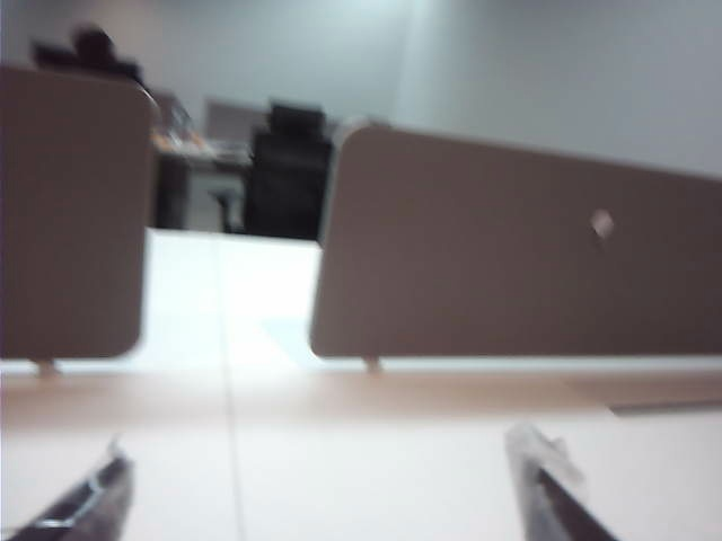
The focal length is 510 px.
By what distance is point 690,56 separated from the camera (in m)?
1.71

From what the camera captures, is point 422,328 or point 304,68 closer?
point 422,328

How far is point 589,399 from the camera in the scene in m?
0.75

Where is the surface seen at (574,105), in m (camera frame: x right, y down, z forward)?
(0.888, -0.725, 2.239)

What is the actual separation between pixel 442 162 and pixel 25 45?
12.104 feet

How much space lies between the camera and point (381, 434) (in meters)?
0.58

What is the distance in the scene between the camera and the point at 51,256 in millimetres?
539

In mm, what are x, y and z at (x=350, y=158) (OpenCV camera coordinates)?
(-24, -135, 606)

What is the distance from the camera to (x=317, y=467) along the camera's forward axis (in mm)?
510

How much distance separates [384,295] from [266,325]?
234 millimetres

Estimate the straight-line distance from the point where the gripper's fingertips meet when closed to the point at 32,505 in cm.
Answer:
43.7

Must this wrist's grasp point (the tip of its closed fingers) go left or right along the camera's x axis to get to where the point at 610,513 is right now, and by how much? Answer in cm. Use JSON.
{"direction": "right", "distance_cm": 25.0}

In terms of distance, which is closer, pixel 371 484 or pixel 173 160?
pixel 371 484

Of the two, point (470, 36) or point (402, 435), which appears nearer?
point (402, 435)

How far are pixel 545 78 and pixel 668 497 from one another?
7.487ft

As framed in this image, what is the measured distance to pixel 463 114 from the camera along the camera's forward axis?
3.19 meters

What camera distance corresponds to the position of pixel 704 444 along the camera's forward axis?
67.1 cm

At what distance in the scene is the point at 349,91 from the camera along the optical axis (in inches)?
156.97

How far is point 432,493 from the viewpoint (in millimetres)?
502

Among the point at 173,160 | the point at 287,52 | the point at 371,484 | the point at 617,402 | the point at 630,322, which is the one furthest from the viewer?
the point at 287,52

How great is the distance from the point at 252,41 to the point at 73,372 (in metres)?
3.56

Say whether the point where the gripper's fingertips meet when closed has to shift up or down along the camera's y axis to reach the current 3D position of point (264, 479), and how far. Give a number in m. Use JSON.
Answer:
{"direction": "down", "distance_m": 0.157}

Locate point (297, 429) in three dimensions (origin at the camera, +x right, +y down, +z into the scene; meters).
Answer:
(-0.081, 0.174, 0.563)

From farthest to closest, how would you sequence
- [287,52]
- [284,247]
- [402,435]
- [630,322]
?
[287,52] > [284,247] > [630,322] > [402,435]

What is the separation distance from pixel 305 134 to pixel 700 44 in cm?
185.7

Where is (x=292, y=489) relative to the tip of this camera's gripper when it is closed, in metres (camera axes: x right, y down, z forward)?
(-0.063, 0.164, 0.382)

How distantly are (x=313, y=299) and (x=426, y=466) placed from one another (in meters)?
0.25
